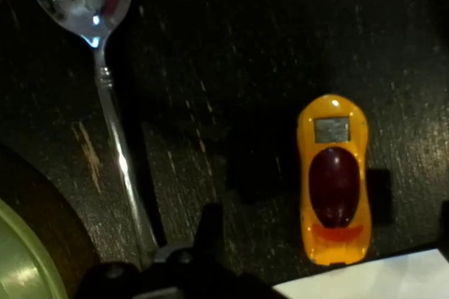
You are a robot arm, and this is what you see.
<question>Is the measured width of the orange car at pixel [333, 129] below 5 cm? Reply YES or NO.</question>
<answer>YES</answer>
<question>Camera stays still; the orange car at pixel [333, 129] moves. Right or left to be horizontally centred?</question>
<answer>left</answer>
